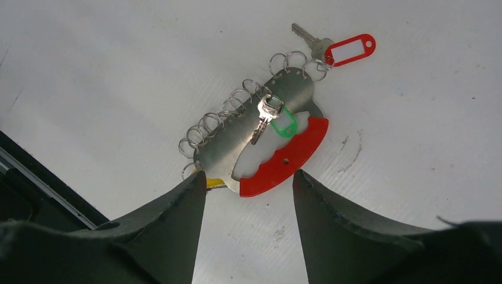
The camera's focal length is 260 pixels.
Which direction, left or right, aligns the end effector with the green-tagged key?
My answer: right.

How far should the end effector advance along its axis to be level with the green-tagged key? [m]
Around 0.100 meters forward.

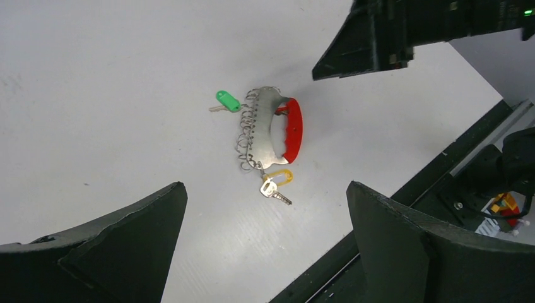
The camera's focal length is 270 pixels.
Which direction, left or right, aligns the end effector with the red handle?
My answer: right.

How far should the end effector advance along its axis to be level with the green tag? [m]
Around 0.279 meters forward.

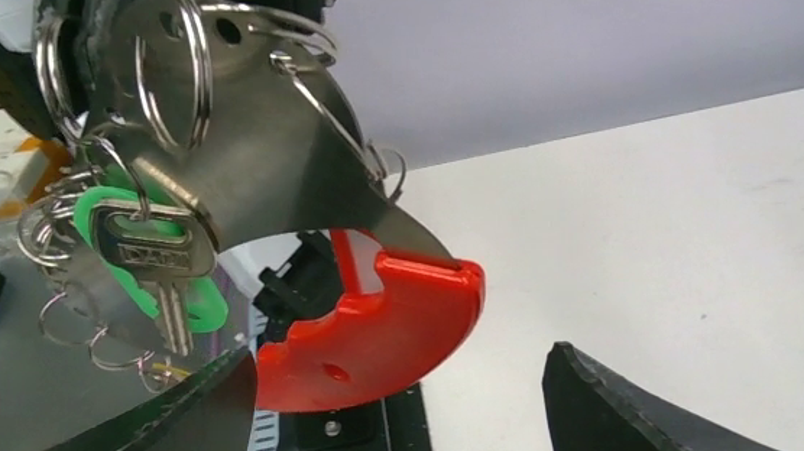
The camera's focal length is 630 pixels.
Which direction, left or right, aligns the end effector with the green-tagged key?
My answer: left.

